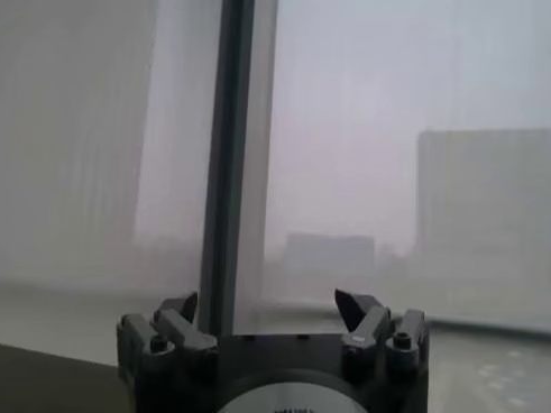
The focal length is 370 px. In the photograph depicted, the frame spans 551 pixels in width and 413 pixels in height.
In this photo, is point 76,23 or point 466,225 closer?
point 466,225

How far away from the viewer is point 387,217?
924 millimetres

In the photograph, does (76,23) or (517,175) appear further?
(76,23)

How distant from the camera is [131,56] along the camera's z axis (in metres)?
1.08

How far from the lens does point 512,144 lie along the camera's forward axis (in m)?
0.88

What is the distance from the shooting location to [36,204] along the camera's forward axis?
1.10 meters

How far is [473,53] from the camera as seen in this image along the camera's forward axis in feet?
3.01

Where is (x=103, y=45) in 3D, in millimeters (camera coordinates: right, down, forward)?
(-527, -493, 1102)

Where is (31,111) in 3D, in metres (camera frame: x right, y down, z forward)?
(-0.780, -0.304, 1.130)

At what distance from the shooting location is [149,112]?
3.450 ft

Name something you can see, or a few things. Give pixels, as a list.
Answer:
- window (429, 168)

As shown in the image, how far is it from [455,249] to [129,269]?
2.779 feet

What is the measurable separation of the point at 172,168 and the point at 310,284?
1.608 ft

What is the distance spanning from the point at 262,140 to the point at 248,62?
22.3 cm

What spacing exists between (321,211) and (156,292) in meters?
0.50

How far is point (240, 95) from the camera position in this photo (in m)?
1.00

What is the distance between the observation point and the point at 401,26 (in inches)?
37.81
